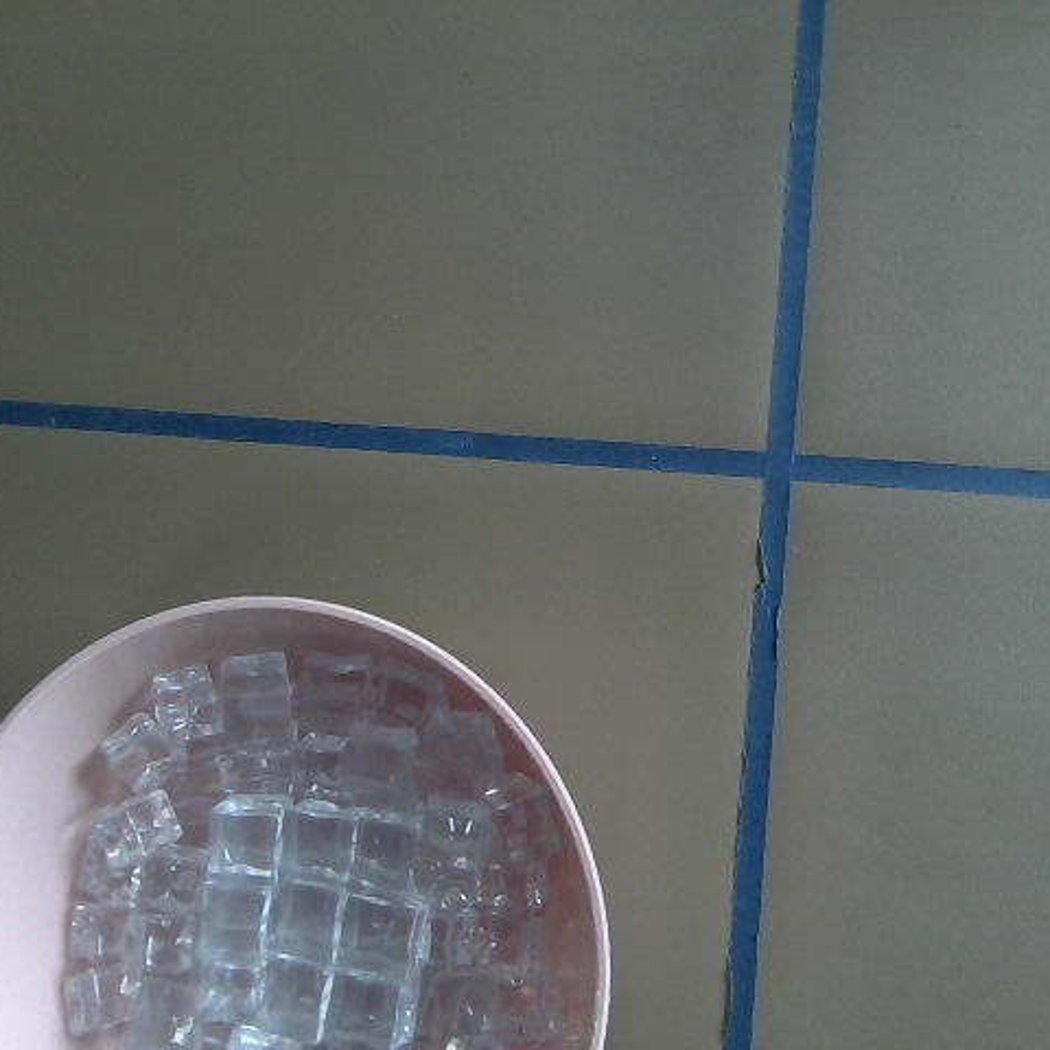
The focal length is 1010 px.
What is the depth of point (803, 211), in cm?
38.8
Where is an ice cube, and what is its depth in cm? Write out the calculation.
Position in the image: (184, 694)
Endpoints: (179, 670), (193, 737)
Size in the image = √((193 − 179)² + (737 − 670)²) = 68 px
Real size ≈ 2.3 cm
Depth = focal length × real size ÷ size in the image = 1010 × 2.3 ÷ 68 = 34.2 cm
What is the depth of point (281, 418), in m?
0.402
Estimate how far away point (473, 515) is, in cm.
39.0
